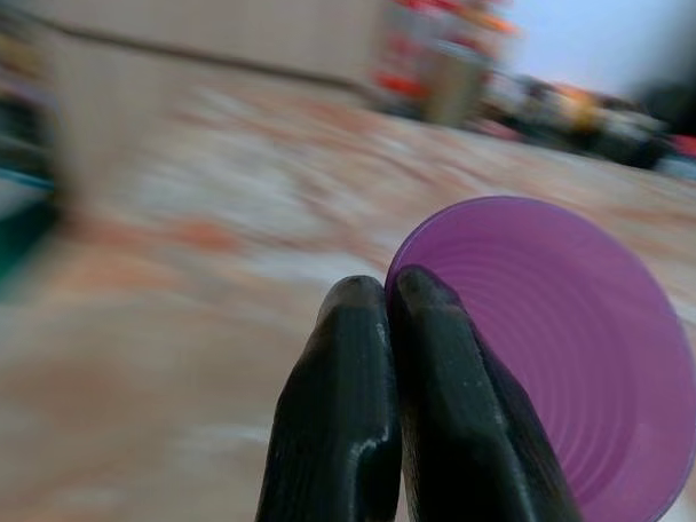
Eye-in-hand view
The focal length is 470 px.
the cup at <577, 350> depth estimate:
13.0 centimeters
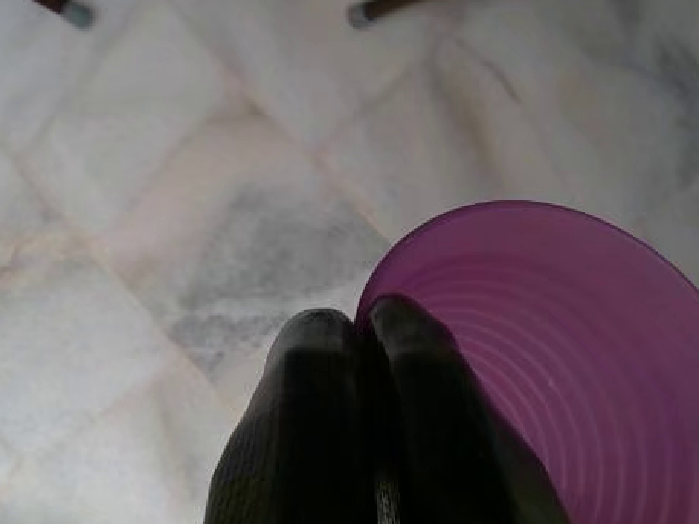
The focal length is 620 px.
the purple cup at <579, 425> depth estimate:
13.5 centimeters
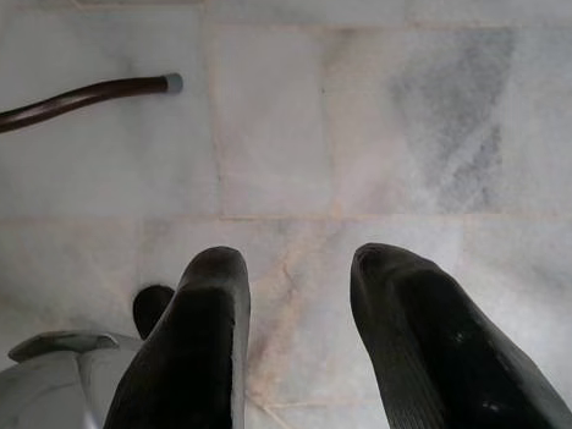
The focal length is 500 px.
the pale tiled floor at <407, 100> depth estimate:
70.1 centimeters
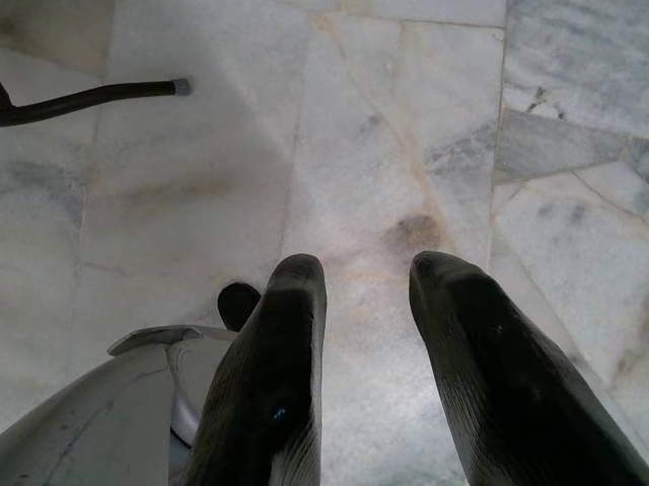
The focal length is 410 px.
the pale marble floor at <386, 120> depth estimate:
67.4 centimeters
